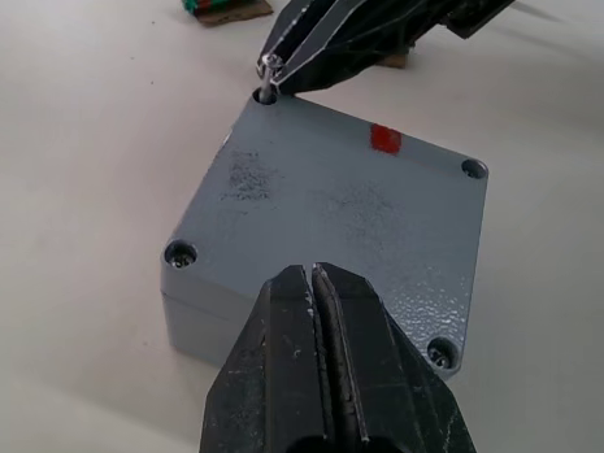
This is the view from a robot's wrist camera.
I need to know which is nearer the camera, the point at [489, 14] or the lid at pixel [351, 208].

The lid at pixel [351, 208]

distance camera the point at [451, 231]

13.6 cm

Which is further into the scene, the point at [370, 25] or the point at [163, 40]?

The point at [163, 40]

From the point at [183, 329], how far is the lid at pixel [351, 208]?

5.5 cm

